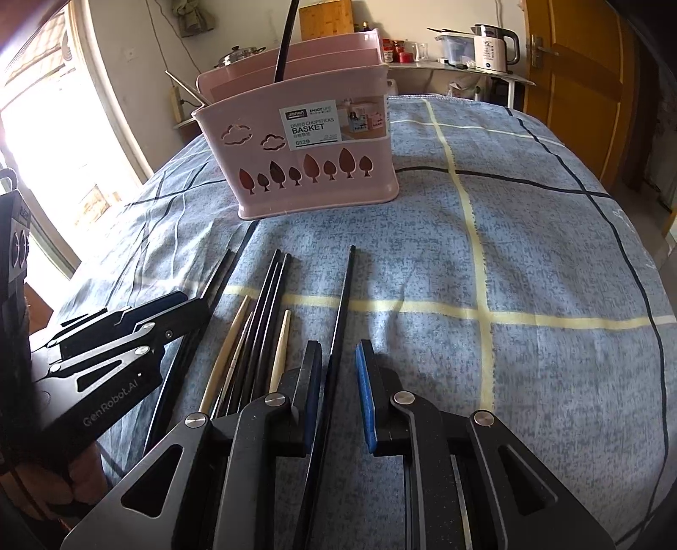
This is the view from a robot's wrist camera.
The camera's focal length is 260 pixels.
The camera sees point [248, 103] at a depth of 140 millimetres.
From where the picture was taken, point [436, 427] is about 64 millimetres away.
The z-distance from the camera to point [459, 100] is 364 millimetres.
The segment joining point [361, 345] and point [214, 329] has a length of 96 millimetres.
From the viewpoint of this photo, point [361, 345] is 116 millimetres away.
